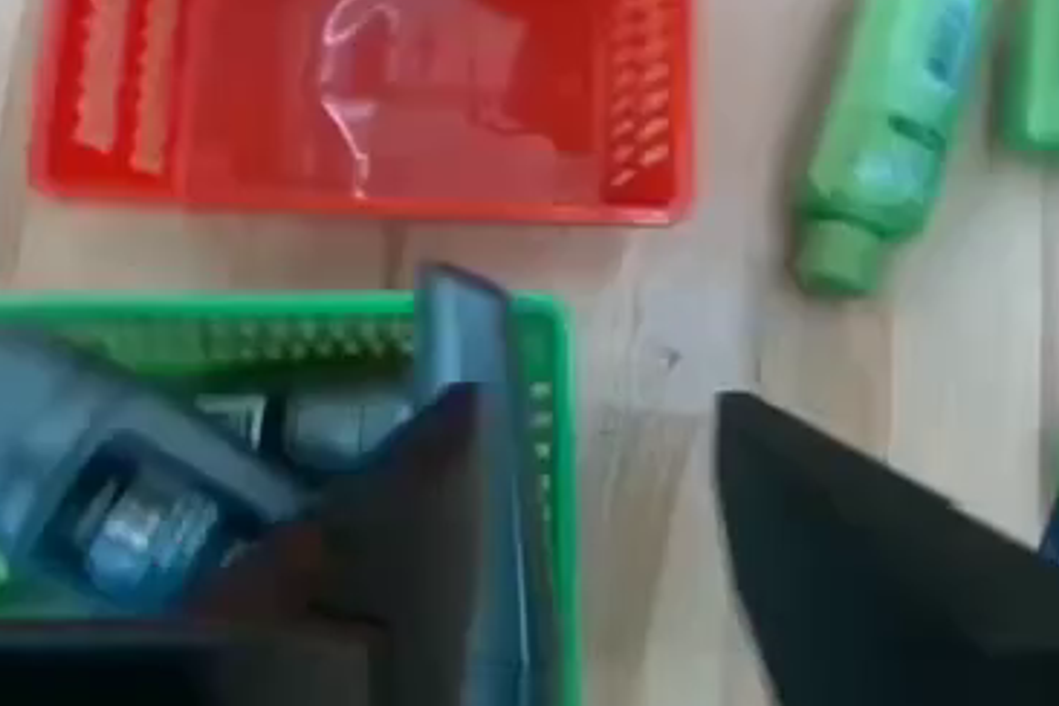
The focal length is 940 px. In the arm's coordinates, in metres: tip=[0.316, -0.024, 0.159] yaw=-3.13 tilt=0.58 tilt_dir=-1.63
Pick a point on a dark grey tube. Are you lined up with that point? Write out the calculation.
Dark grey tube: at (59, 470)
Going straight down, the gripper lands at: (539, 452)
Error right in the picture ≈ -0.098 m
Error up in the picture ≈ -0.005 m
Picture right, in the arm's axes = (cos(yaw), sin(yaw)) = (cos(-3.13), sin(-3.13)) = (-1.000, -0.012)
Picture up, in the arm's axes = (-sin(yaw), cos(yaw)) = (0.012, -1.000)
Move = error right × picture right + error up × picture up = -0.098 × (-1.000, -0.012) + (-0.005) × (0.012, -1.000) = (0.098, 0.006) m
Target = tip + move = (0.316, -0.024) + (0.098, 0.006) = (0.414, -0.018) m
Distance to move = √(0.098² + 0.006²) = 0.098 m
Lined up (within 0.02 m)? 0.098 ≥ 0.02, so no
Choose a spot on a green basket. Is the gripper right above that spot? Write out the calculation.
Green basket: at (551, 354)
Going straight down, the gripper lands at: (539, 452)
Error right in the picture ≈ 0.003 m
Error up in the picture ≈ 0.022 m
Picture right, in the arm's axes = (cos(yaw), sin(yaw)) = (cos(-3.13), sin(-3.13)) = (-1.000, -0.012)
Picture up, in the arm's axes = (-sin(yaw), cos(yaw)) = (0.012, -1.000)
Move = error right × picture right + error up × picture up = 0.003 × (-1.000, -0.012) + 0.022 × (0.012, -1.000) = (-0.003, -0.022) m
Target = tip + move = (0.316, -0.024) + (-0.003, -0.022) = (0.313, -0.046) m
Distance to move = √((-0.003)² + (-0.022)²) = 0.022 m
Lined up (within 0.02 m)? 0.022 ≥ 0.02, so no
